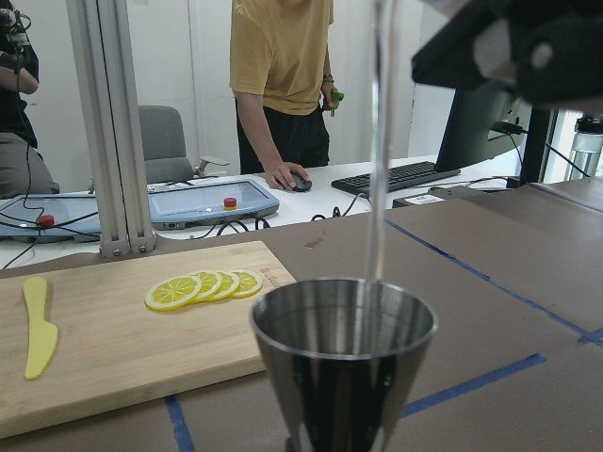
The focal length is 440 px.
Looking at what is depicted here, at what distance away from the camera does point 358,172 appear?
142.6 centimetres

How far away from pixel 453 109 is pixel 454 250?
0.347 metres

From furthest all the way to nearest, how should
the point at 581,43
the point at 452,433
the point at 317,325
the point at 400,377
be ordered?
the point at 452,433
the point at 317,325
the point at 400,377
the point at 581,43

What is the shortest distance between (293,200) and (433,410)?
84.7 cm

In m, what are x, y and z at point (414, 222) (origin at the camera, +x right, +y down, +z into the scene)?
(0.187, -0.010, 0.732)

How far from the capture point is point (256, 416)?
33.6 cm

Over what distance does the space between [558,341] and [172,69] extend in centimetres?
232.7

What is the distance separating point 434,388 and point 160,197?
2.806 feet

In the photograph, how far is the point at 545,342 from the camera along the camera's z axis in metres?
0.431

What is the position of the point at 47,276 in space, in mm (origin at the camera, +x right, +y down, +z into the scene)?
(-289, 55, 497)

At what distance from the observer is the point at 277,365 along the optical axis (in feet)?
0.349

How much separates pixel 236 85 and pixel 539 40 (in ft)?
4.519

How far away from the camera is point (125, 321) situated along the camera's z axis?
420 mm

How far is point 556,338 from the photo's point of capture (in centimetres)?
43.7

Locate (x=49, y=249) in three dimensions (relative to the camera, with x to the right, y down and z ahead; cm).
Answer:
(-48.8, 4.0, 84.5)

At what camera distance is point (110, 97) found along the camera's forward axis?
1.674ft

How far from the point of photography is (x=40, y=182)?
48.25 inches

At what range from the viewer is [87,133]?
51.2cm

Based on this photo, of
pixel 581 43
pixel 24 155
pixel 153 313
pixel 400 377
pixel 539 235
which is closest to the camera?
pixel 581 43

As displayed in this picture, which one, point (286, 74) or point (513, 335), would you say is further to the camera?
point (286, 74)

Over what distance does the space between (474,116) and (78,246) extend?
33.02 inches

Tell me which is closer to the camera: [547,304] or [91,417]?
[91,417]

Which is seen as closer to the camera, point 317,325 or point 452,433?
point 317,325
